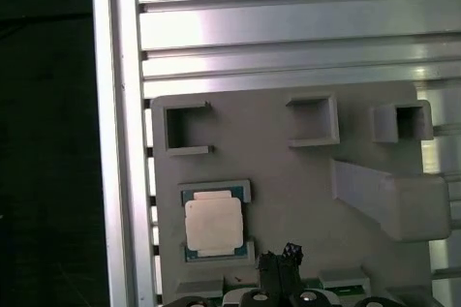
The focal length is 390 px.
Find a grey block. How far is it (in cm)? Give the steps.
Position in the image: (411, 206)
Opposite edges: (385, 232), (394, 175)
Span in the image = √((394 - 385)² + (232 - 175)²) = 58 px
Real span ≈ 2.7 cm
Depth = focal length × real span / span in the image = 390 × 2.7 / 58 = 18.2 cm
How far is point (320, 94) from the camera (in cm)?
27.6
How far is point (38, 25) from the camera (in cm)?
115.4
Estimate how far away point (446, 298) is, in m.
0.32
